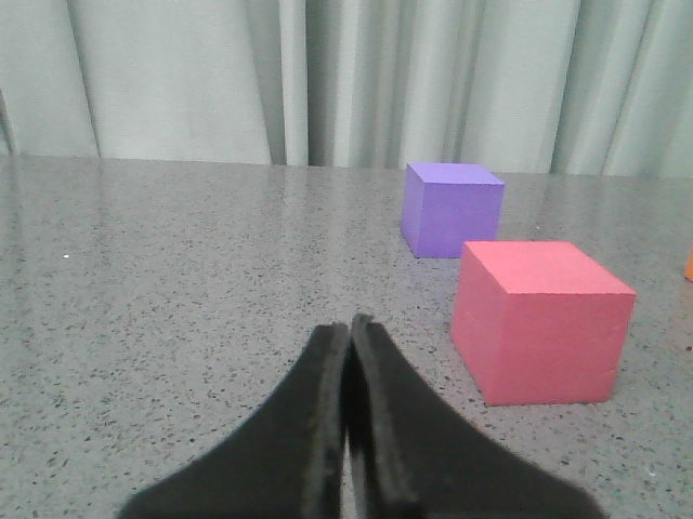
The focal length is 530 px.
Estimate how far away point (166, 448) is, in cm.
21.5
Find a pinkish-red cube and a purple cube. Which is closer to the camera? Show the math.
Pinkish-red cube: at (543, 314), depth ~ 23.4 cm
Purple cube: at (450, 208), depth ~ 39.0 cm
Comparison: 23.4 < 39.0
Answer: pinkish-red cube
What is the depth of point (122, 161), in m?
0.610
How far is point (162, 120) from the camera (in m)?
0.621
